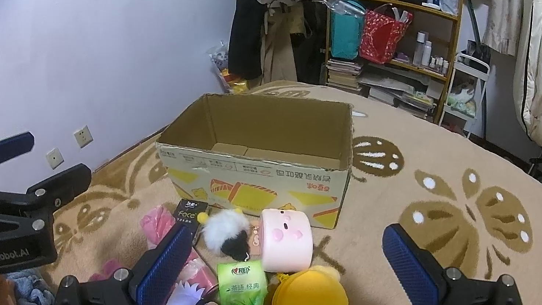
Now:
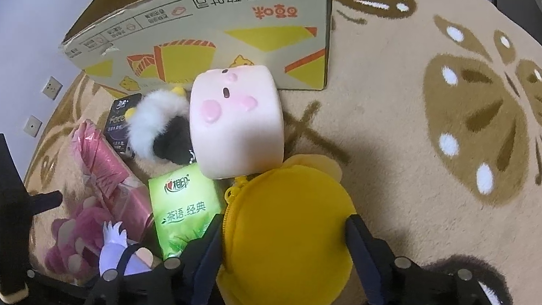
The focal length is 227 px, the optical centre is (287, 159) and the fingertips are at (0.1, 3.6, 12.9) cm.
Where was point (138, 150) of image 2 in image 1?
[210, 244]
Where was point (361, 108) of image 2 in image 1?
[354, 242]
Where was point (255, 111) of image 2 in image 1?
[300, 239]
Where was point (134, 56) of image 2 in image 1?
[218, 180]
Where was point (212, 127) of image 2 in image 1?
[277, 244]
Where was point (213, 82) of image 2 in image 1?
[278, 218]
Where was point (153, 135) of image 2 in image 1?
[226, 237]
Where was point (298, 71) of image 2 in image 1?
[320, 217]
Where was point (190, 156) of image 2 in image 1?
[246, 255]
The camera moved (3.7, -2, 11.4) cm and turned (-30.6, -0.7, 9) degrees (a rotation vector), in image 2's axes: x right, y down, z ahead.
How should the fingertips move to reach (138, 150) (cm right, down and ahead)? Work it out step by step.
In image 1: (210, 244)
Lens distortion: too large to triangulate
Estimated depth ≈ 15.2 cm
Right of the camera ≈ -11.8 cm
Down from the camera ≈ -0.7 cm
Offset = (right, down, depth) - fingertips = (-11.8, -0.7, 15.2) - (0.1, 3.6, 12.9) = (-11.9, -4.3, 2.3) cm
Would closing now pinch that exact spot? no
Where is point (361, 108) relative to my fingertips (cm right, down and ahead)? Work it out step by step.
In image 1: (354, 242)
Lens distortion: small
With the camera's turn undone = (354, 242) rotated by (30.6, 0.7, -9) degrees = (357, 106)
Parallax in x = 357 - 361 = -4 px, too small to triangulate
Estimated depth ≈ 17.4 cm
Right of the camera ≈ 6.0 cm
Down from the camera ≈ -4.2 cm
Offset = (right, down, depth) - fingertips = (6.0, -4.2, 17.4) - (0.1, 3.6, 12.9) = (5.9, -7.8, 4.5) cm
Would closing now pinch that exact spot? no
